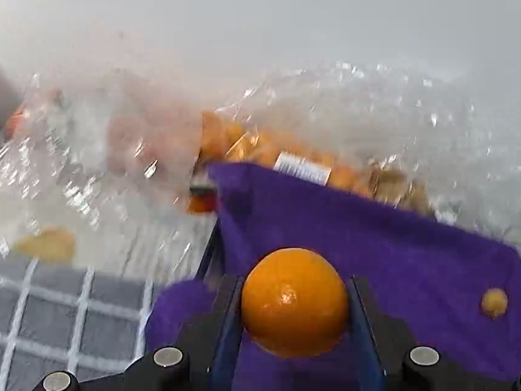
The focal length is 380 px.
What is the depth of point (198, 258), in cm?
28.4
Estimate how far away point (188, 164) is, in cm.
30.8
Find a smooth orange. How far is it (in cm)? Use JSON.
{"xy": [295, 299], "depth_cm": 10.2}
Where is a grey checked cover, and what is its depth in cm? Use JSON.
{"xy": [27, 324], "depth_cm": 17.8}
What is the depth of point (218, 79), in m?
0.437
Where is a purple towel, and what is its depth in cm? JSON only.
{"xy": [430, 274], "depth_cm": 34.9}
